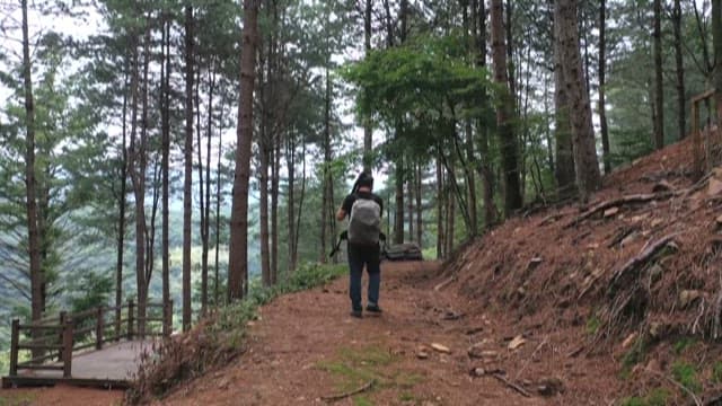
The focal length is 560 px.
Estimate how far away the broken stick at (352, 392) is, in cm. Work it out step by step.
Endpoints: (319, 400), (376, 381)
Real size ≈ 39.2 cm
Apparent size = √((376 - 319)² + (400 - 381)²) = 60 px
Depth = focal length · real size / apparent size = 560 · 39.2 / 60 = 365.9 cm
